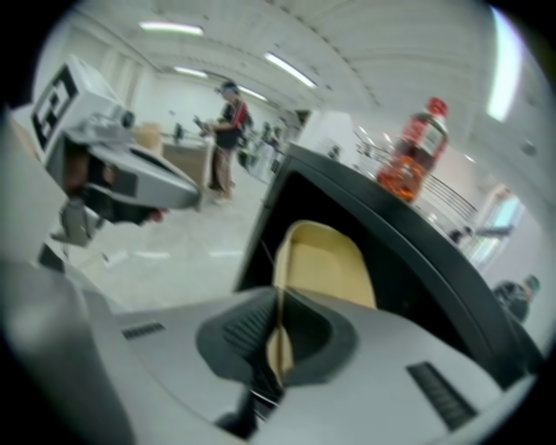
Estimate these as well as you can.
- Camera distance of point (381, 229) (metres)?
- Approx. 0.09 m.
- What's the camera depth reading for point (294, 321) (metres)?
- Approx. 0.07 m.
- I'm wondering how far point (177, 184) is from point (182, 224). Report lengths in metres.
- Approx. 1.62 m.
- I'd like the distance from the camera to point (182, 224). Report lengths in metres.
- Approx. 1.32 m.
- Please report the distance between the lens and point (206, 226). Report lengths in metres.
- Approx. 1.45 m.
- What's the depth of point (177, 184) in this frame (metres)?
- Approx. 0.09 m.
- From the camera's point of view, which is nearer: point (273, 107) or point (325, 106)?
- Point (325, 106).
